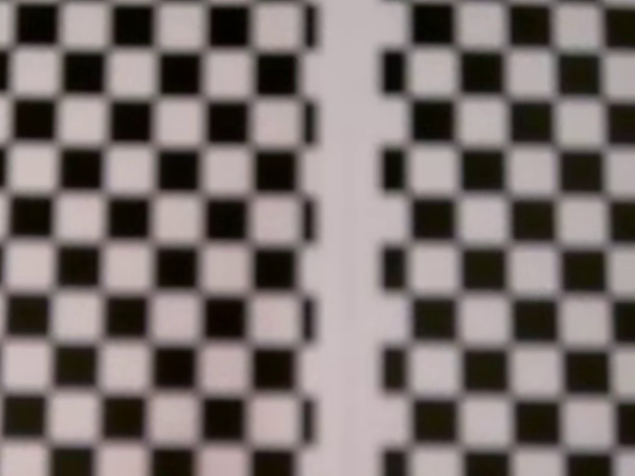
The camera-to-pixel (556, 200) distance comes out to 10 centimeters.
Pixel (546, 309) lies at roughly 9 centimeters from the camera.
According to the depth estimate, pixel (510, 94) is 10 centimeters from the camera.
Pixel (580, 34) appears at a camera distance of 10 centimeters.
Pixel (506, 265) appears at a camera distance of 9 centimeters.
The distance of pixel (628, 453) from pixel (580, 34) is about 5 centimeters.
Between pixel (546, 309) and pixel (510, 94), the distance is 3 centimeters.
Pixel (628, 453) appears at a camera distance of 9 centimeters.
